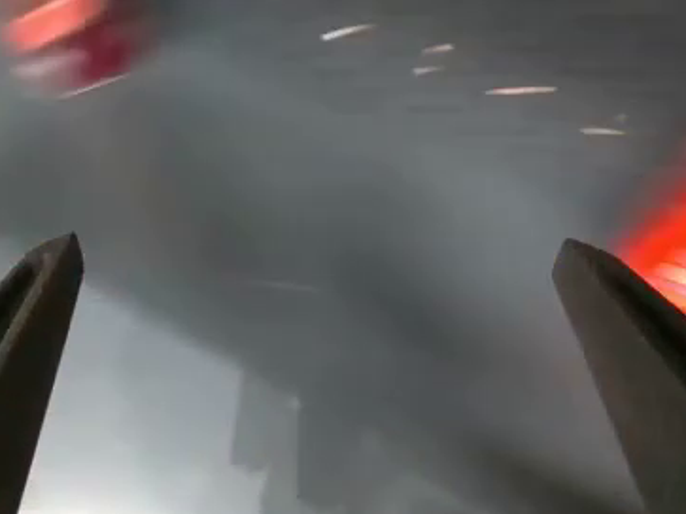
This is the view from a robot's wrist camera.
**Measure the surface at (448, 244) to the surface at (367, 443), straight line.
(a) 2.2 inches
(b) 4.3 inches**
b

**Give me the depth of the surface at (280, 312).
(a) 11.5 inches
(b) 19.9 inches
(c) 6.7 inches**
a

**Tell me the distance from the viewpoint to the surface at (312, 301).
(a) 6.2 inches
(b) 11.7 inches**
b

**Which would the camera see as farther away: the surface at (214, 10) or the surface at (343, 290)?
(a) the surface at (343, 290)
(b) the surface at (214, 10)**
b

**how far away is the surface at (2, 48) from the camera in this shot
(a) 13.7 inches
(b) 19.7 inches
(c) 6.6 inches
(d) 9.5 inches**
a

**So how far away from us is the surface at (448, 244) in this picture?
(a) 6.1 inches
(b) 25.7 inches
(c) 52.6 inches
(d) 12.5 inches**
d

